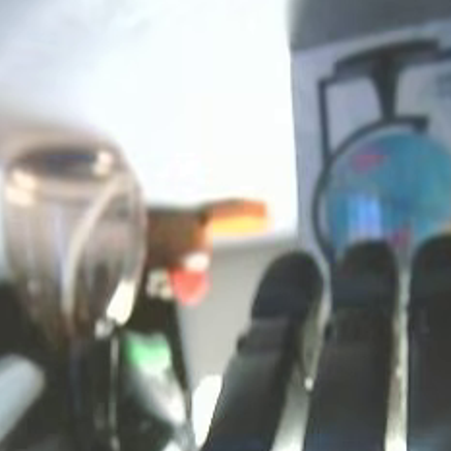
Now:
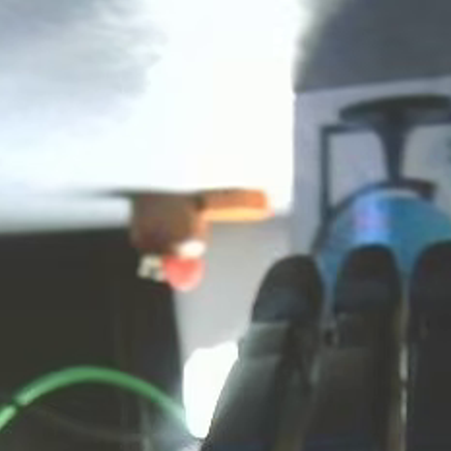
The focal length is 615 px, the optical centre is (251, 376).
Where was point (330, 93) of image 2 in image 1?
[324, 49]
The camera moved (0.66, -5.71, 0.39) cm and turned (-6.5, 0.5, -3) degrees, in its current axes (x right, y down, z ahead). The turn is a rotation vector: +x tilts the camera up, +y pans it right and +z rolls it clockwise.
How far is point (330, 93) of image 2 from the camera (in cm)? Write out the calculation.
In image 1: (324, 49)
Lens distortion: too large to triangulate
Depth by eye ≈ 24.4 cm
